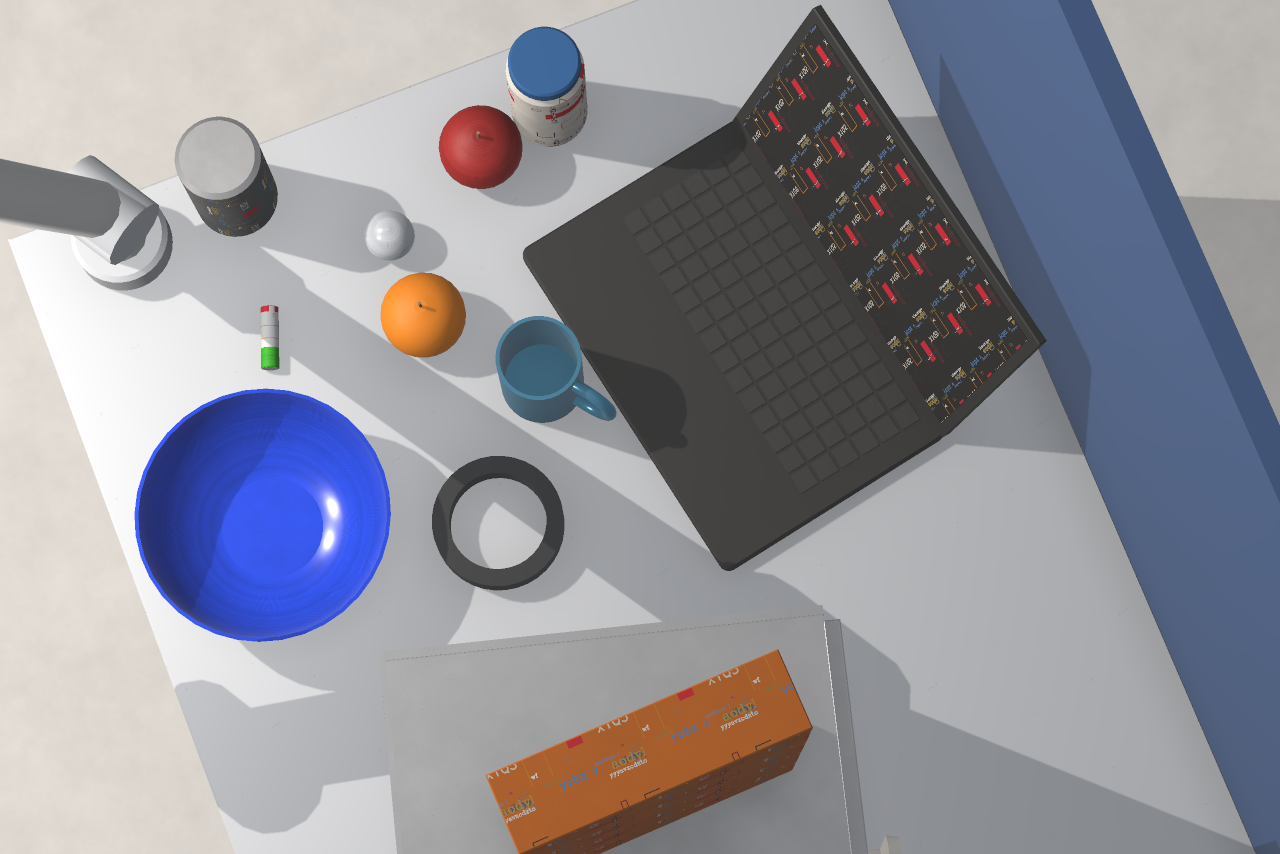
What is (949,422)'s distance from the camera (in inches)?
98.36

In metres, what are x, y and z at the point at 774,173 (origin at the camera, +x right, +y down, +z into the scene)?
(0.107, -0.202, 2.550)

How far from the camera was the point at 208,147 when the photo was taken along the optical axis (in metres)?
2.449

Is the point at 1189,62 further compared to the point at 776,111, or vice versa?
the point at 1189,62

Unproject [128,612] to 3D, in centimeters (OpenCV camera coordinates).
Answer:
(-54.1, 19.6, 338.3)

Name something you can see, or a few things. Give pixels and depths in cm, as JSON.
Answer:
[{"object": "mug", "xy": [545, 372], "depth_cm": 253.5}, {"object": "battery", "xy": [269, 337], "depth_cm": 253.1}]

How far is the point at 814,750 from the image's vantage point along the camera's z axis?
213.8 centimetres

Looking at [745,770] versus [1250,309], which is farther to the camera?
[1250,309]

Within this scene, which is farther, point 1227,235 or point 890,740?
point 1227,235

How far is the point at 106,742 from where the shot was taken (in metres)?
3.357

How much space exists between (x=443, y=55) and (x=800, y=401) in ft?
3.627

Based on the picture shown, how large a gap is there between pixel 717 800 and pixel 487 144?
0.641 metres

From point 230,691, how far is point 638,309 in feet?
1.439

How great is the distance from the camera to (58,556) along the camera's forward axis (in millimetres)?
3395

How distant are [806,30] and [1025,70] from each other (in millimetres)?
251

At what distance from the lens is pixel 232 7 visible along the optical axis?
3510 millimetres

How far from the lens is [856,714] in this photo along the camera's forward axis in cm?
248.6

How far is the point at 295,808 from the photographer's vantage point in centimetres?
247.4
